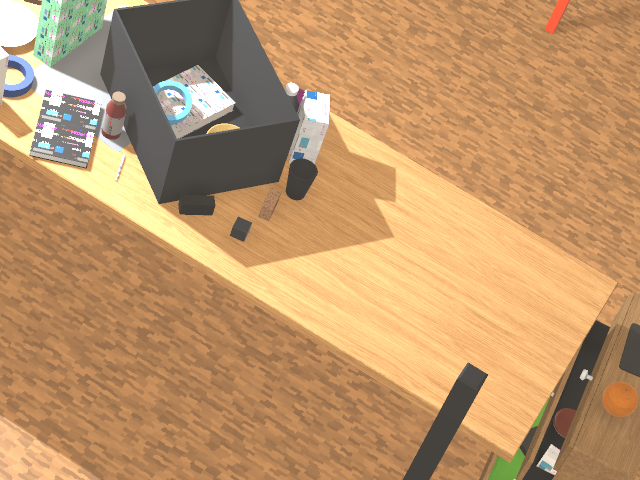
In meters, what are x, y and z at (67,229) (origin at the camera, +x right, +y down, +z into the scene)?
(-0.701, -0.029, 4.977)

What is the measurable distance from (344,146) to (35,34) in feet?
2.55

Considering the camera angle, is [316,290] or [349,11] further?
[349,11]

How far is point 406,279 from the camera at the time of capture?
13.353 feet

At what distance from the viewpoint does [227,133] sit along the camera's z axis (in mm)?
3919

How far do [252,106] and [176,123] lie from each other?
0.614 feet

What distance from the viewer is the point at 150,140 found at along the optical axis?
400.4 centimetres

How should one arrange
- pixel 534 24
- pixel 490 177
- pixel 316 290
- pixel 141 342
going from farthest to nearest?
pixel 534 24 > pixel 490 177 > pixel 141 342 > pixel 316 290

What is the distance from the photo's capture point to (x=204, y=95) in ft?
13.86

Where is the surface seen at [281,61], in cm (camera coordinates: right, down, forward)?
(-12.0, -55.5, 557.0)

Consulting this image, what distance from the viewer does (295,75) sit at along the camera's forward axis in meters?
5.55

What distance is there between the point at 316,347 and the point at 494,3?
161.2 centimetres

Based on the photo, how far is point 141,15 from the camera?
13.486ft

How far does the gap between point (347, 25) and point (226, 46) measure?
151.4 cm

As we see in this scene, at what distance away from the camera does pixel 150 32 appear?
417.2 centimetres

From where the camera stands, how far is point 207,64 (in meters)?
4.33

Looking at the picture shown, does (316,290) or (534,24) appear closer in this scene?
(316,290)
